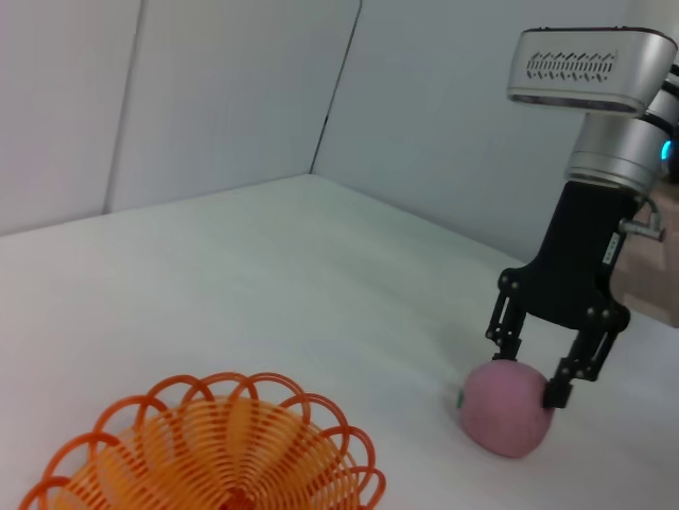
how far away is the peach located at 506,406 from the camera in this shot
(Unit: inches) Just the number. 17.5
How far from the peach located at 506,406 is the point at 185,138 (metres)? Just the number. 0.426
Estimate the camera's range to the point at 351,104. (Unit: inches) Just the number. 37.9
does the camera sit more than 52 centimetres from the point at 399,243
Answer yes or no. Yes.
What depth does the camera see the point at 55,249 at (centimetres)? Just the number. 54.1
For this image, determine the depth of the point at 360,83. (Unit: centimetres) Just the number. 94.9
